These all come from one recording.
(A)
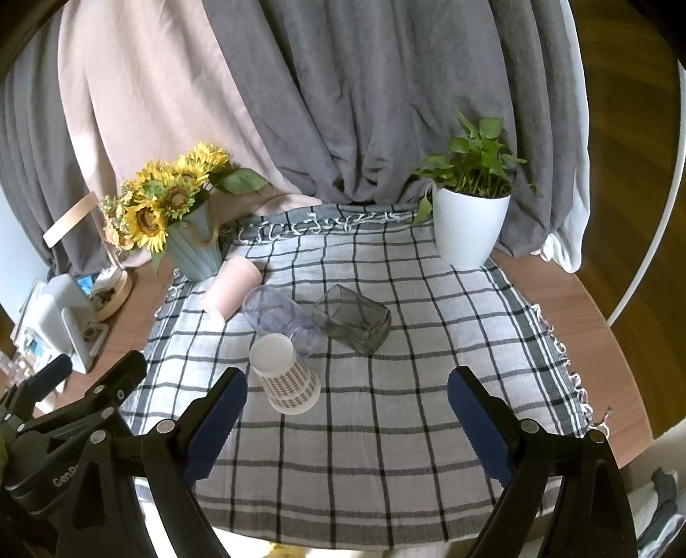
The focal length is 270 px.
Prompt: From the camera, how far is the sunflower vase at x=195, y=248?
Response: Roughly 48.3 centimetres.

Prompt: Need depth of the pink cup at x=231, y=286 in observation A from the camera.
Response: Roughly 42.8 centimetres.

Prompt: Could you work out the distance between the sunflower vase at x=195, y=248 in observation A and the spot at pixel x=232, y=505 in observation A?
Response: Roughly 45.1 centimetres.

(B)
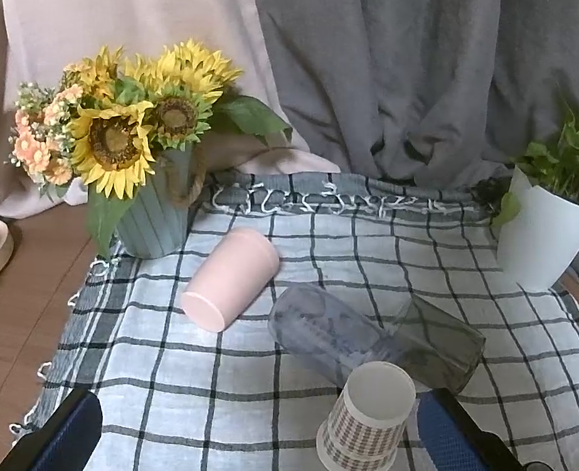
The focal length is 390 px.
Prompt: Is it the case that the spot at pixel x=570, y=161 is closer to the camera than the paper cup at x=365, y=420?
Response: No.

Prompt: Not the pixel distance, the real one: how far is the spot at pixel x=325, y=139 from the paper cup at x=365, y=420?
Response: Roughly 49.9 centimetres.

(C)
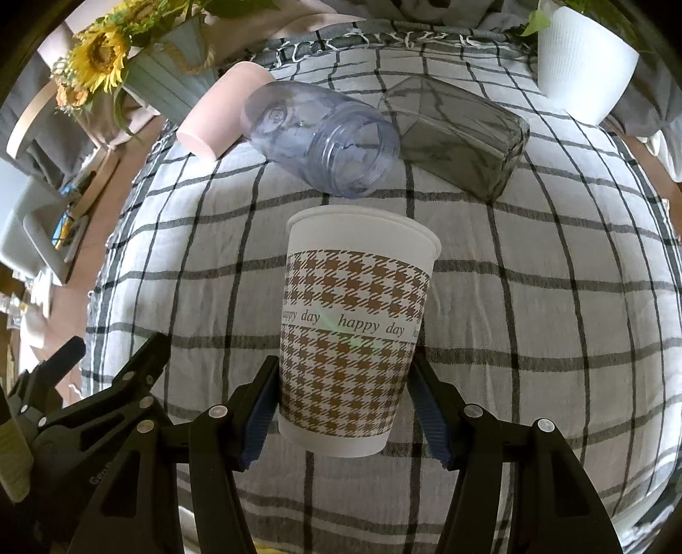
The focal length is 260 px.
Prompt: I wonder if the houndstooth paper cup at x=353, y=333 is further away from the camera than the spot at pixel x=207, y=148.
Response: No.

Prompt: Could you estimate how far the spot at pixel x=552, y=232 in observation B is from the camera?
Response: Roughly 41.5 centimetres.

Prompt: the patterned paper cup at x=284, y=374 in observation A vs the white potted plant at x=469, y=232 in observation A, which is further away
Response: The white potted plant.

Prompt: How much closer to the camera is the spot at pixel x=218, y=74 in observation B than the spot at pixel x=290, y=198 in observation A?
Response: 22.0 centimetres.

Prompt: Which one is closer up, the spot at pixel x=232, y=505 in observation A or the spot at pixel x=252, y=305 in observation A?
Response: The spot at pixel x=232, y=505 in observation A.

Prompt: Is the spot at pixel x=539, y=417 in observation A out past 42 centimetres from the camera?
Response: No.

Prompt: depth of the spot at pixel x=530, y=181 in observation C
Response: Roughly 15.5 centimetres.

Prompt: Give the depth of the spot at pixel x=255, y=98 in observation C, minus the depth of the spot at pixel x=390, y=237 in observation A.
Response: -41.4 centimetres.

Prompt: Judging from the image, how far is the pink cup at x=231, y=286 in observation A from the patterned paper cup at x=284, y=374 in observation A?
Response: Roughly 22.5 centimetres.

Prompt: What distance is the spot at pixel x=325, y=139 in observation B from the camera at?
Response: Roughly 64.3 centimetres.

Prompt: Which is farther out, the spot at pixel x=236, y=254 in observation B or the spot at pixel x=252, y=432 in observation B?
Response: The spot at pixel x=236, y=254 in observation B.

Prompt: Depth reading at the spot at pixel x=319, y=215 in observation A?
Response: Roughly 61.6 centimetres.

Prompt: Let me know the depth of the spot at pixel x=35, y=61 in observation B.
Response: Roughly 43.2 centimetres.

